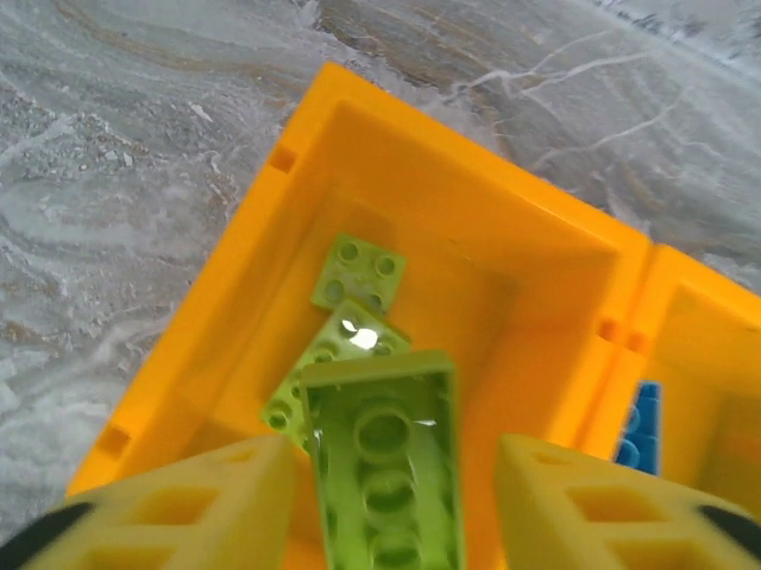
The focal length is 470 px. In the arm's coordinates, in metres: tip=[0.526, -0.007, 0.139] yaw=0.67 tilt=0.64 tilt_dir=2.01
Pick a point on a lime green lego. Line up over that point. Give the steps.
Lime green lego: at (363, 272)
Spot straight below the gripper: (389, 457)
Gap right in the image ≈ 0.004 m
Gap up in the image ≈ 0.058 m
Image right, in the arm's axes = (cos(yaw), sin(yaw)) = (cos(0.67), sin(0.67)) = (0.784, 0.621)
Image up, in the arm's axes = (-sin(yaw), cos(yaw)) = (-0.621, 0.784)
Move = gap right × image right + gap up × image up = 0.004 × (0.784, 0.621) + 0.058 × (-0.621, 0.784) = (-0.033, 0.048) m
Goal = tip + move = (0.526, -0.007) + (-0.033, 0.048) = (0.493, 0.041) m
Distance to move = √((-0.033)² + 0.048²) = 0.058 m
Lined up already (within 0.02 m)? 0.058 ≥ 0.02, so no
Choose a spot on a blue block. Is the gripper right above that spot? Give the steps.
Blue block: at (637, 451)
Spot straight below the gripper: (389, 457)
Gap right in the image ≈ 0.120 m
Gap up in the image ≈ -0.016 m
Image right, in the arm's axes = (cos(yaw), sin(yaw)) = (cos(0.67), sin(0.67)) = (0.784, 0.621)
Image up, in the arm's axes = (-sin(yaw), cos(yaw)) = (-0.621, 0.784)
Move = gap right × image right + gap up × image up = 0.120 × (0.784, 0.621) + (-0.016) × (-0.621, 0.784) = (0.104, 0.062) m
Goal = tip + move = (0.526, -0.007) + (0.104, 0.062) = (0.630, 0.055) m
Distance to move = √(0.104² + 0.062²) = 0.121 m
Lined up (within 0.02 m)? 0.121 ≥ 0.02, so no
